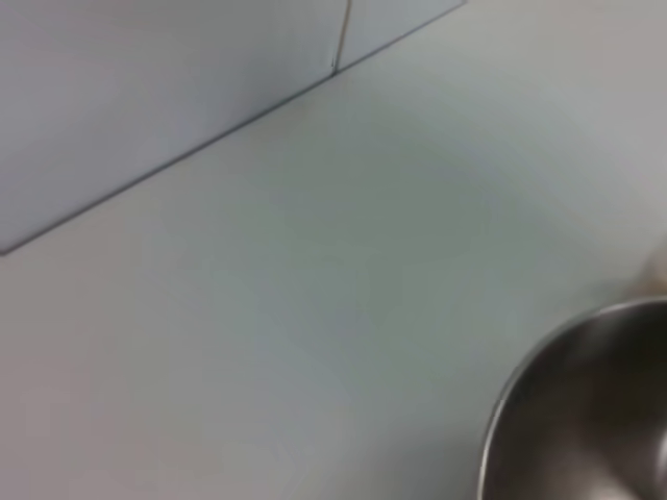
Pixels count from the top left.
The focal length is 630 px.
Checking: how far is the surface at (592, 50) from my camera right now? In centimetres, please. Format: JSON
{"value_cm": 53.0}

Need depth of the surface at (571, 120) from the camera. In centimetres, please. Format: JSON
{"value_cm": 46.8}

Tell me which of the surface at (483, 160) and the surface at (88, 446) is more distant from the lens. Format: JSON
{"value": "surface at (483, 160)"}

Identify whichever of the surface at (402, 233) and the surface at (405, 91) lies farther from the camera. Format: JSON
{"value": "surface at (405, 91)"}

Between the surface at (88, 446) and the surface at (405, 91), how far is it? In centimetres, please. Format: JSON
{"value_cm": 31.4}

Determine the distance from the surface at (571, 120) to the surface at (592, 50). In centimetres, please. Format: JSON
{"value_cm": 10.3}

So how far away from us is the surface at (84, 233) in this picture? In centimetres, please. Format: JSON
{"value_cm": 34.1}

